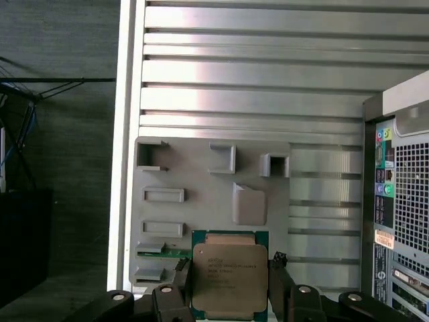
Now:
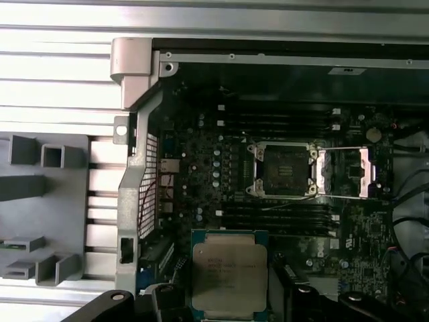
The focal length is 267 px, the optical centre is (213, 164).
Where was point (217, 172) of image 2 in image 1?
out of view
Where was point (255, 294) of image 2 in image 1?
moved
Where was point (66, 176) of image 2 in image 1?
[267, 184]
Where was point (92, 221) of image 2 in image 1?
[292, 231]
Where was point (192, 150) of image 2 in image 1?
hidden
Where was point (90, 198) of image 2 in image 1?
[289, 207]
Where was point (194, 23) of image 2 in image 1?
[393, 30]
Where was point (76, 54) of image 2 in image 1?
[273, 59]
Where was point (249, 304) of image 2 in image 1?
moved
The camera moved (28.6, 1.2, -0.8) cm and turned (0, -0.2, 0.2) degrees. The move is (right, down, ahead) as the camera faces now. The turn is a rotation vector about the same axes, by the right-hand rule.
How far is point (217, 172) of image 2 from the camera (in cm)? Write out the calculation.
Match in image 1: out of view, so can't triangulate
Depth by eye ~ 35.0 cm
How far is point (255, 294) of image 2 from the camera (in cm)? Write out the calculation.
Match in image 1: it moved, so can't triangulate
Depth by eye ~ 15.1 cm
